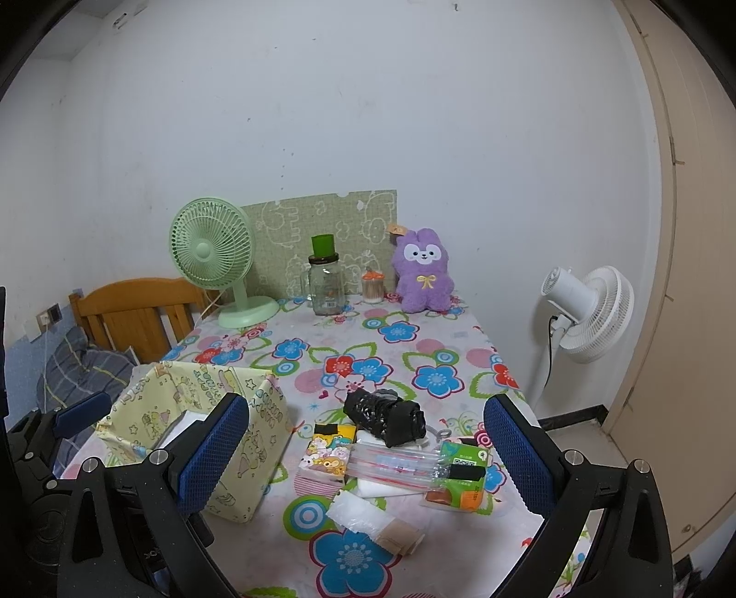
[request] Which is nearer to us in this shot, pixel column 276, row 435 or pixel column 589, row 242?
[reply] Pixel column 276, row 435 is nearer the lens.
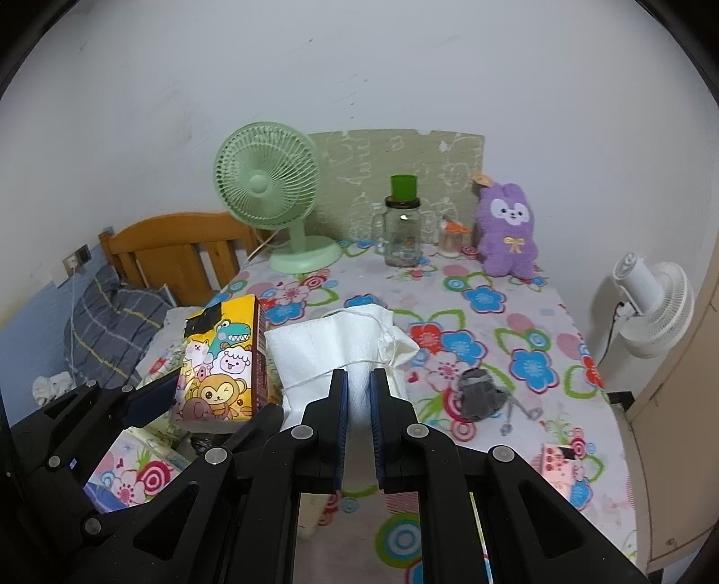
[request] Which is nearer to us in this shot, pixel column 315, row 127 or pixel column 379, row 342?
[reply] Pixel column 379, row 342 is nearer the lens.
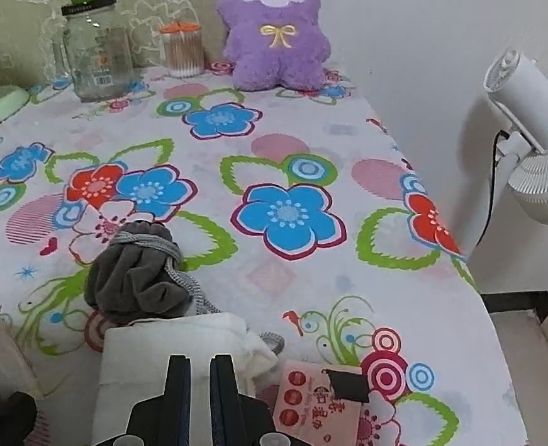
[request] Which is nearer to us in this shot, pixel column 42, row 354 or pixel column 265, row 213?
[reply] Pixel column 42, row 354 is nearer the lens.
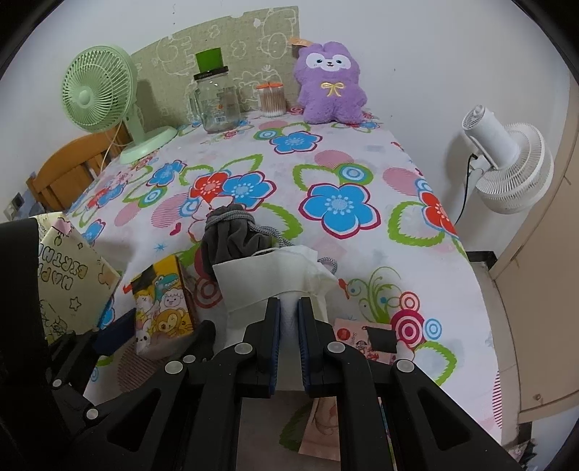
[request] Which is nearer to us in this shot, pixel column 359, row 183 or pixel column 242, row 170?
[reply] Pixel column 359, row 183 is nearer the lens.
